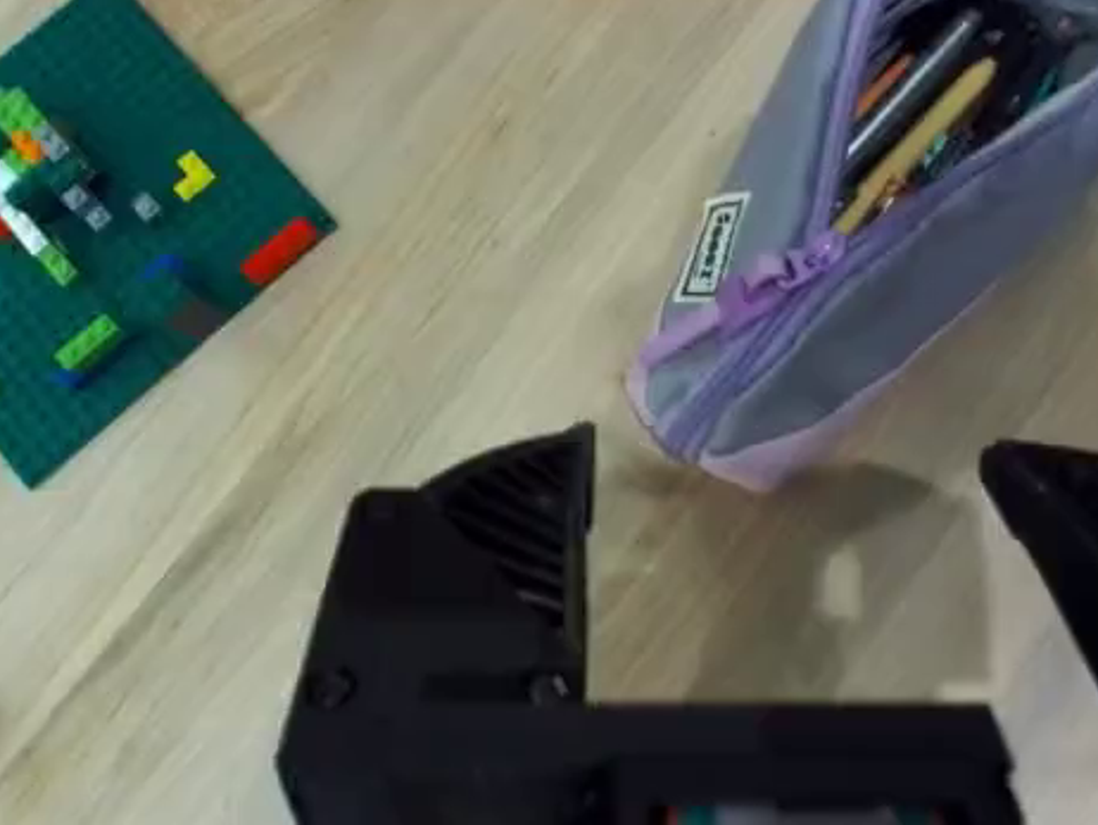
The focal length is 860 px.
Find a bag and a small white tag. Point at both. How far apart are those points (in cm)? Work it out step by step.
Bag: pixel (799, 322), depth: about 25.4 cm
Small white tag: pixel (709, 257), depth: about 28.9 cm
Gap in the image plane: about 3.3 cm
Depth gap = 28.9 - 25.4 = 3.5 cm
Straight-line distance = sqrt(gap in the image plane^2 + depth gap^2) = sqrt(3.3^2 + 3.5^2) = 4.8 cm
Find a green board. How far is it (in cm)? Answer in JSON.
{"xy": [108, 77], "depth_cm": 37.0}
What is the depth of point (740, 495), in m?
0.330
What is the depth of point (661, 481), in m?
0.332
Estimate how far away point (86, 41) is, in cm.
37.4
